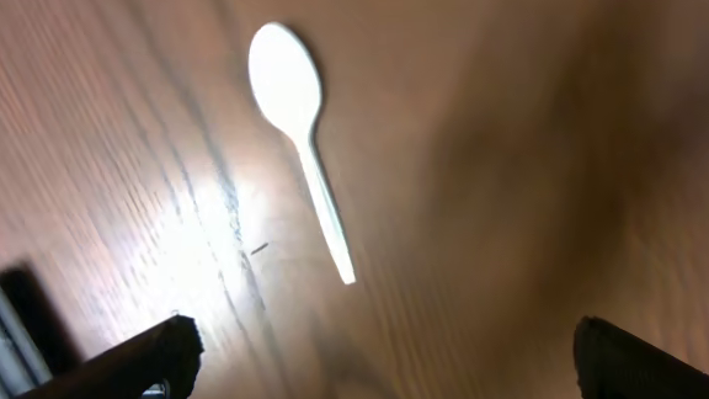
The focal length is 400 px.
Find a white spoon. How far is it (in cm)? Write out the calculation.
Location: (282, 69)
Endpoints: (265, 24), (351, 282)
Apparent size = √((351 - 265)² + (282 - 24)²) = 272 px
Real size ≈ 17.3 cm
Distance from the camera = focal length × real size / apparent size = 400 × 17.3 / 272 = 25.4 cm
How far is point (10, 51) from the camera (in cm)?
24.4
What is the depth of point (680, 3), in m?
0.25
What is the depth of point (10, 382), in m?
0.26
